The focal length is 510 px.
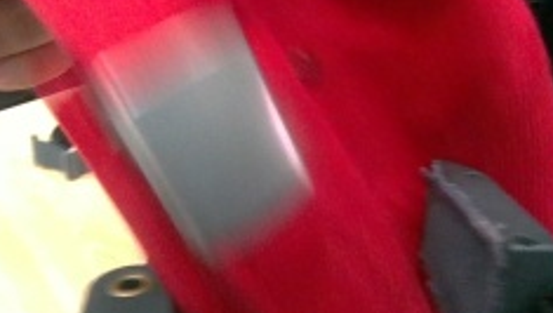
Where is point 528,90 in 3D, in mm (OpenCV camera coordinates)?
(45, -12, 90)

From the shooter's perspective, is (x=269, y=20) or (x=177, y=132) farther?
(x=269, y=20)

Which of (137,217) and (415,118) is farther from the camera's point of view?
(415,118)

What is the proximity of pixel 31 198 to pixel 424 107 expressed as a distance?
49.0 cm

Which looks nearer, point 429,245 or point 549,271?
point 549,271

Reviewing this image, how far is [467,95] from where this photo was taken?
0.09 metres

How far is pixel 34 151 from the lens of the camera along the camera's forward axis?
0.54 meters

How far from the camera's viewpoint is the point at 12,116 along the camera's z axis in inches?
24.38

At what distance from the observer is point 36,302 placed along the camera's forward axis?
40.6 centimetres

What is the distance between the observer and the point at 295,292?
0.256 ft

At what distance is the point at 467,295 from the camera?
7.9 centimetres

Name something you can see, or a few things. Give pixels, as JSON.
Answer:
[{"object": "cloth", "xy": [344, 132]}]

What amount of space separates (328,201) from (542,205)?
0.04 meters

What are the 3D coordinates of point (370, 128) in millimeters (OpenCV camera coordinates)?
(18, -5, 97)

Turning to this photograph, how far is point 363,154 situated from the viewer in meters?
0.10

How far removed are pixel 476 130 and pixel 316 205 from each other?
3.5 cm

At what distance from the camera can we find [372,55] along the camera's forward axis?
0.312 ft

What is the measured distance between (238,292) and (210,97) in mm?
29
